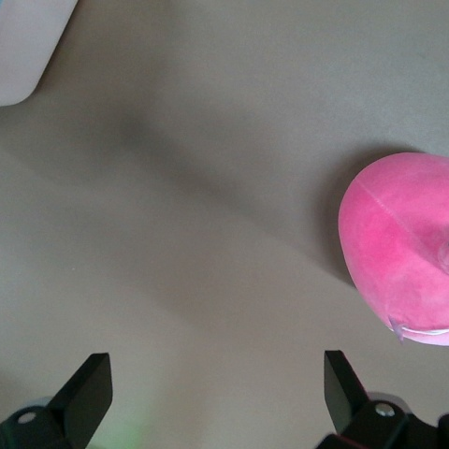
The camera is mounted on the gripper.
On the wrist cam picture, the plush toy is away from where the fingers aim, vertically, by 0.039 metres up.
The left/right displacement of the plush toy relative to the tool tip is 0.154 metres right.
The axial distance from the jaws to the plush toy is 0.098 metres.
